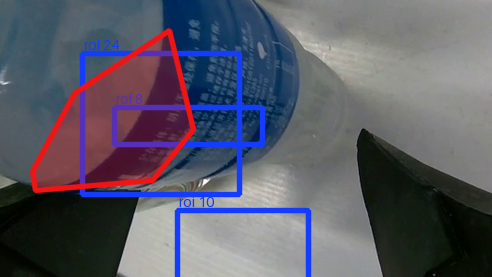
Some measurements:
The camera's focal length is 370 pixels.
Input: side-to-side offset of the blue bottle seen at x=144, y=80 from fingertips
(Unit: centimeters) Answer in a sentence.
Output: Compared with the fingertips, the blue bottle seen at x=144, y=80 sits off to the side by 1.6 cm to the left.
